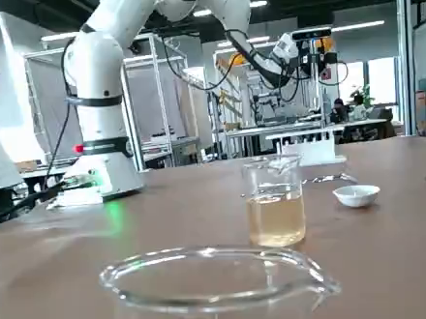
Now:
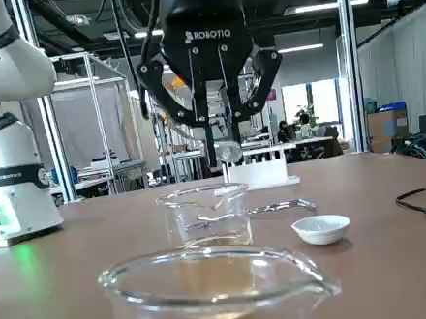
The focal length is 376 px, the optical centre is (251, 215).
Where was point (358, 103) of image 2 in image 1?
[410, 88]
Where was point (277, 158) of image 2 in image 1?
[327, 138]
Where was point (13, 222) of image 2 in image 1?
[106, 184]
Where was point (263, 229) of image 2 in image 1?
[309, 197]
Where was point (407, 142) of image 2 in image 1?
out of view
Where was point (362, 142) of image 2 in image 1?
[411, 126]
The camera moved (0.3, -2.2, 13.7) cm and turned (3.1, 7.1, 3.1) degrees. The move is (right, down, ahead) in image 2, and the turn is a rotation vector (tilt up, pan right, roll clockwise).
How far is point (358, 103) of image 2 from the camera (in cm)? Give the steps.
In image 1: (410, 88)
Lens distortion: small
Corrected for the turn = (410, 88) rotated by (-3.1, -7.1, -3.1) degrees = (349, 108)
Disparity in x = 349 - 358 = -9 px, too small to triangulate
Depth by eye ≈ 142.6 cm
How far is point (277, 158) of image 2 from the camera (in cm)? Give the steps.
In image 1: (327, 138)
Lens distortion: small
Corrected for the turn = (327, 138) rotated by (-3.1, -7.1, -3.1) degrees = (275, 157)
Disparity in x = 275 - 277 = -2 px, too small to triangulate
Depth by eye ≈ 99.4 cm
